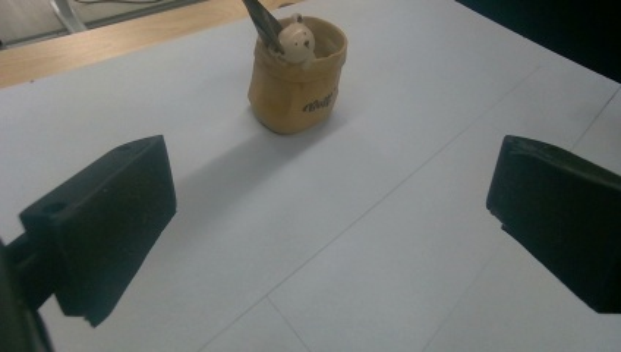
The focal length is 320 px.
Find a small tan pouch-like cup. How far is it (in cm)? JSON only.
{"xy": [293, 90], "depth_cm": 25.9}
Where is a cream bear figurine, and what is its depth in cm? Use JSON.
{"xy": [296, 38], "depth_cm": 22.2}
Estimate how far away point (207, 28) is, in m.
0.43
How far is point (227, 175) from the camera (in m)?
0.27
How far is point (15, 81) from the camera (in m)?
0.33
